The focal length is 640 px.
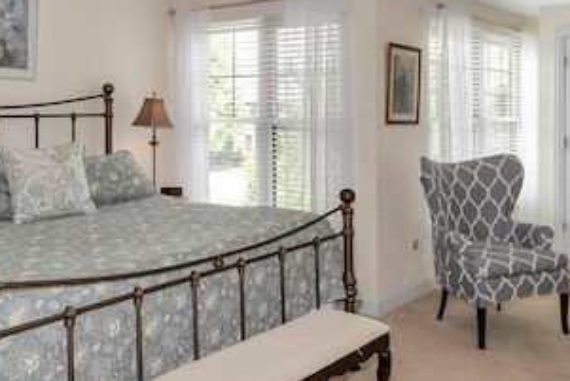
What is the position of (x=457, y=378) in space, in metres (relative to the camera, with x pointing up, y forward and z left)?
(-0.98, 3.41, -0.91)

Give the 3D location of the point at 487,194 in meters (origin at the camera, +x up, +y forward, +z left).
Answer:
(-0.02, 4.38, -1.41)

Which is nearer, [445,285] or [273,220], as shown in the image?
[273,220]

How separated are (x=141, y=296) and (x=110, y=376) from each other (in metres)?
0.29

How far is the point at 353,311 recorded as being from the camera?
3.29 meters

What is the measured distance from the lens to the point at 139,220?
3.39m

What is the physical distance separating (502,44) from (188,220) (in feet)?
12.7

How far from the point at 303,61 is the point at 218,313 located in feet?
7.70

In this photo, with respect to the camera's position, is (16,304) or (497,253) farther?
(497,253)

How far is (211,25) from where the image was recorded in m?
5.05

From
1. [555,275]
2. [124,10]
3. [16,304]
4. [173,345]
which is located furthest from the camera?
[124,10]

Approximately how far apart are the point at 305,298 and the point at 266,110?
6.42ft

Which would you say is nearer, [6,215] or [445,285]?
[6,215]

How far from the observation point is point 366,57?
433 cm

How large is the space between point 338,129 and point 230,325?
2.00m

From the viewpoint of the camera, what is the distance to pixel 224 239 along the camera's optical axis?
2877 mm

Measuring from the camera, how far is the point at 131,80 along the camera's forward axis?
5010mm

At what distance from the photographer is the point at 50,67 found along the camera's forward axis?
14.6ft

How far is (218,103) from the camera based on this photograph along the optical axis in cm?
514

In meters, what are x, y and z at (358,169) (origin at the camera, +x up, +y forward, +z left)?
(0.15, 4.45, -0.52)

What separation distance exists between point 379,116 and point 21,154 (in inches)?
89.5

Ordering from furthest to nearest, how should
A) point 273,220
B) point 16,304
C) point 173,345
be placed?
point 273,220 > point 173,345 > point 16,304

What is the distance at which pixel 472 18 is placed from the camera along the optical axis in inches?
207
